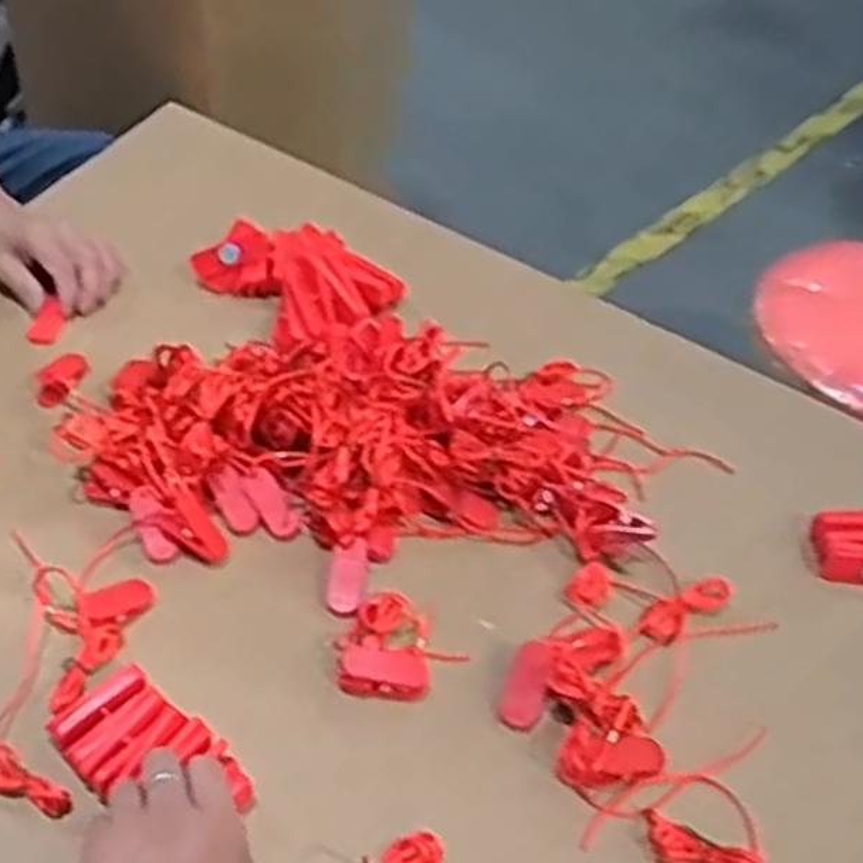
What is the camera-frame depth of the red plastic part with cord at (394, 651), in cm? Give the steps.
Edge pixels: (353, 620), (427, 693)
True size across the view: about 6.0 cm
Size in pixels = sqrt((427 - 353)^2 + (693 - 620)^2) = 104 px
Focal length: about 1120 px
Depth = focal length * true size / size in pixels = 1120 * 6.0 / 104 = 64.6 cm
